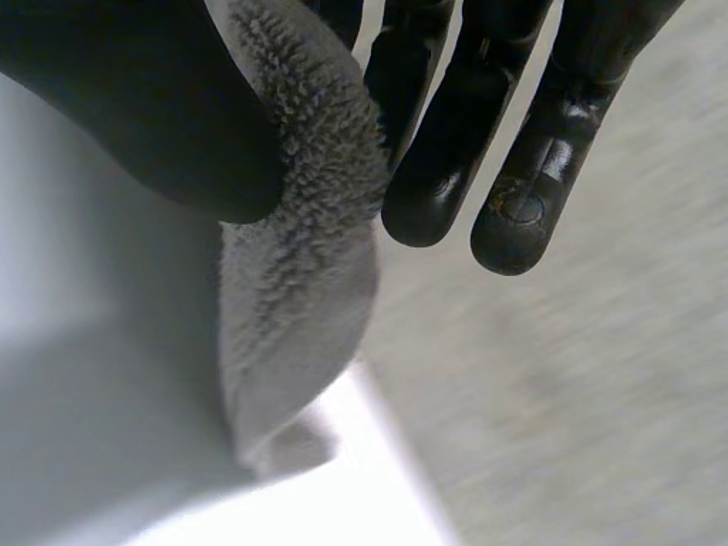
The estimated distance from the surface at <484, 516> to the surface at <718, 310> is 289 mm.
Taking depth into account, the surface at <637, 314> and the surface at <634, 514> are 182 mm apart.
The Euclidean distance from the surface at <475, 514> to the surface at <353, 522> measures 181 mm.
